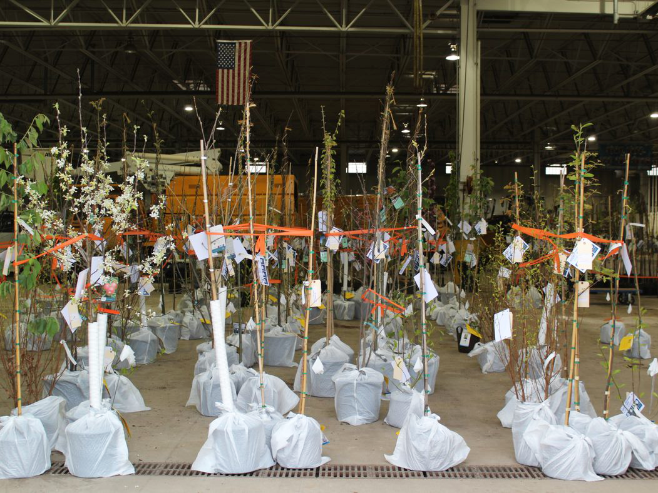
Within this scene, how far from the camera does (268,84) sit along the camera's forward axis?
17.9 m

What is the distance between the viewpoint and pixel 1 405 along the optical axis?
4266mm

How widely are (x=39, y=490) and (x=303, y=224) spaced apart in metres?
7.03

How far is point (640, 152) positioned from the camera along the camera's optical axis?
70.0ft

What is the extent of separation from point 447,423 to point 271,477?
1.37 m

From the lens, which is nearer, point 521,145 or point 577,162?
point 577,162

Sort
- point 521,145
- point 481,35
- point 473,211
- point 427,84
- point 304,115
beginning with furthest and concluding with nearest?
point 521,145
point 304,115
point 427,84
point 481,35
point 473,211

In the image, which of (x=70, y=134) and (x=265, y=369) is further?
(x=70, y=134)

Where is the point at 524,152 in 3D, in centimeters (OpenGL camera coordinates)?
(858, 411, -2805)

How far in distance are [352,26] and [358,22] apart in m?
1.03

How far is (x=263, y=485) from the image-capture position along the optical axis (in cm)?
287

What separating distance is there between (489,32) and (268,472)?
1200cm

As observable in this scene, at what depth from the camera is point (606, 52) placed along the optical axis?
14.7 m

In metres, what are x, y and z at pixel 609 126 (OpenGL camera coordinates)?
(10.32, 4.44, -23.45)

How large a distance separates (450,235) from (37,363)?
235 inches

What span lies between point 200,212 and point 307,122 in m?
14.1

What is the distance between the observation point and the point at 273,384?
395 centimetres

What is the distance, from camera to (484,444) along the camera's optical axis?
348 cm

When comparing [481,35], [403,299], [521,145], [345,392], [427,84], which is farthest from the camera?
[521,145]

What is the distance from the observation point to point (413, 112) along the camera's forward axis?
19757mm

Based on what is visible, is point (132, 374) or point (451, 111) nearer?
point (132, 374)

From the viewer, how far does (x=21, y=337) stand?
540cm

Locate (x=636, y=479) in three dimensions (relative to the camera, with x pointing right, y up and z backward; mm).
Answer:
(1426, -1081, -2952)
